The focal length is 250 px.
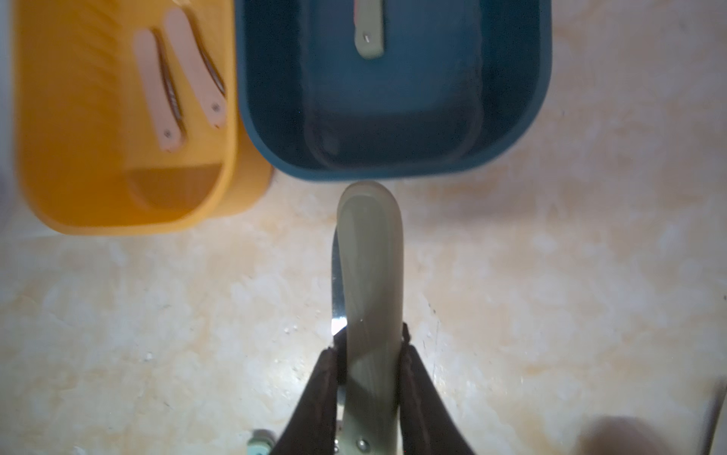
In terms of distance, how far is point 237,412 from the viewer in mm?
219

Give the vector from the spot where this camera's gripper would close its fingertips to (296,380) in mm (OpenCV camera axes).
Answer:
(-56, 70, 116)

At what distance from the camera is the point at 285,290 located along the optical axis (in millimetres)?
213

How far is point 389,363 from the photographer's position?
0.281ft

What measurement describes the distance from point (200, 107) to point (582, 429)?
37.8 cm

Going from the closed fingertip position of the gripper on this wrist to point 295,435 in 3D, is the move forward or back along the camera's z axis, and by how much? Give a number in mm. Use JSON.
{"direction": "back", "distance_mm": 36}

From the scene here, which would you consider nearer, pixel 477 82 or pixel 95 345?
pixel 477 82

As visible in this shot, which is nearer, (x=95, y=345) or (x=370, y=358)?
(x=370, y=358)

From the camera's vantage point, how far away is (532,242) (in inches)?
7.27

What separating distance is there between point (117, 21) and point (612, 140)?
1.371ft

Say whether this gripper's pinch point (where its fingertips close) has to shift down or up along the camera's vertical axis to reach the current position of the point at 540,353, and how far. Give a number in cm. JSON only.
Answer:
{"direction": "down", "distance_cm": 3.6}

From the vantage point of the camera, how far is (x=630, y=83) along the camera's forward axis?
0.573 feet

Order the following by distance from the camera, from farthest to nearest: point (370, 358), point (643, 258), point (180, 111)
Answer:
point (180, 111), point (643, 258), point (370, 358)

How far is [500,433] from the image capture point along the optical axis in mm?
187

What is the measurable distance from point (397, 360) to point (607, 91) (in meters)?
0.22

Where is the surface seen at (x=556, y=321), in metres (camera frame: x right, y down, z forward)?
(0.138, 0.064, 0.182)

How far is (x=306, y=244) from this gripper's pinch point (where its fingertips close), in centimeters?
13.0

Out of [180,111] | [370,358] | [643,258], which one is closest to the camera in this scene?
[370,358]

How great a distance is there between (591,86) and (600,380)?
19.2cm

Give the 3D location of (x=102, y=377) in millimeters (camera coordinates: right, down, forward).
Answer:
(-247, 134, 240)

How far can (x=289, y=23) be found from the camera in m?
0.20

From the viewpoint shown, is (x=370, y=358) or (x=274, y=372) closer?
(x=370, y=358)

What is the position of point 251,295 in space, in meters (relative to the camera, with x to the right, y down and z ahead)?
(-0.096, 0.056, 0.218)

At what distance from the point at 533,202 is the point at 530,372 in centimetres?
11.5

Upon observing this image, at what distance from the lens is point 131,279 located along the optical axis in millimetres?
236

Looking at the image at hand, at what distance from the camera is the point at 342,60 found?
7.96 inches
